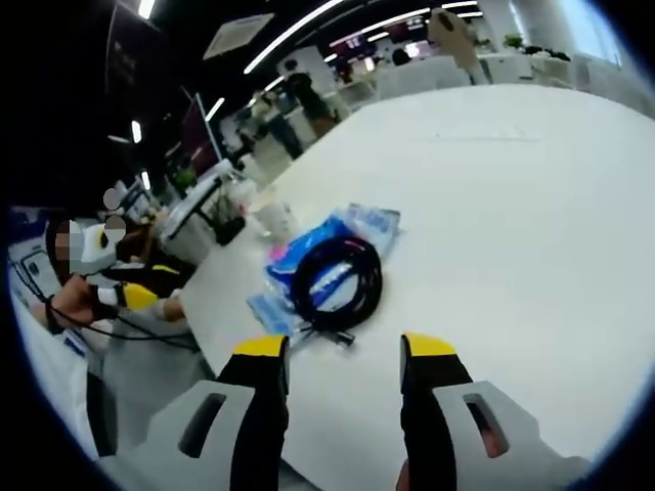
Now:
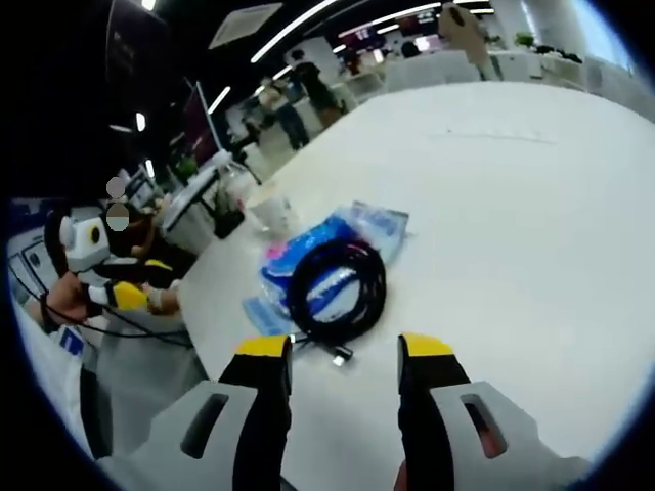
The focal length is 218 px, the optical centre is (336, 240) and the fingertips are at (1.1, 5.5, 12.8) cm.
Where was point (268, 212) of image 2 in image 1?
[270, 216]
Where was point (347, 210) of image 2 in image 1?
[344, 211]
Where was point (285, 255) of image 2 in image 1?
[287, 255]
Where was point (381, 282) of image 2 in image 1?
[377, 274]
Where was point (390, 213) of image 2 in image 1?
[383, 212]
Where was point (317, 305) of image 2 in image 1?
[320, 298]
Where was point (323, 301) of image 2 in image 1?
[325, 294]
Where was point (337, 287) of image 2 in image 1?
[337, 281]
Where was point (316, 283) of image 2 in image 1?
[318, 278]
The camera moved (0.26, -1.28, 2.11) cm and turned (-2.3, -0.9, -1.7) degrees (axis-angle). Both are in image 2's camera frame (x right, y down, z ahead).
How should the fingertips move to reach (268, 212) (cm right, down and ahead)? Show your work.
Same point in image 1: (270, 216)
Lens distortion: small
With the camera's turn undone = (270, 216) rotated by (2.3, 0.9, 1.7) degrees = (274, 205)
Disparity in y = 205 - 212 = -7 px, too small to triangulate
Estimated depth ≈ 31.6 cm
Right of the camera ≈ -10.3 cm
Down from the camera ≈ -4.3 cm
Offset = (right, down, depth) - fingertips = (-10.3, -4.3, 31.6) - (1.1, 5.5, 12.8) = (-11.4, -9.8, 18.8) cm
Between the fingers? no
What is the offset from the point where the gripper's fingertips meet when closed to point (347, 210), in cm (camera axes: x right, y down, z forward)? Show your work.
Same point in image 1: (344, 211)
Lens distortion: small
With the camera's turn undone = (344, 211) rotated by (2.3, 0.9, 1.7) degrees = (348, 202)
Disparity in y = 202 - 210 = -8 px, too small to triangulate
Estimated depth ≈ 28.5 cm
Right of the camera = (x - centre x) * depth / focal length = (347 - 336) * 28.5 / 218 = 1.4 cm
Down from the camera = (y - centre y) * depth / focal length = (210 - 240) * 28.5 / 218 = -3.9 cm
Offset = (right, down, depth) - fingertips = (1.4, -3.9, 28.5) - (1.1, 5.5, 12.8) = (0.3, -9.4, 15.7) cm
Between the fingers? no
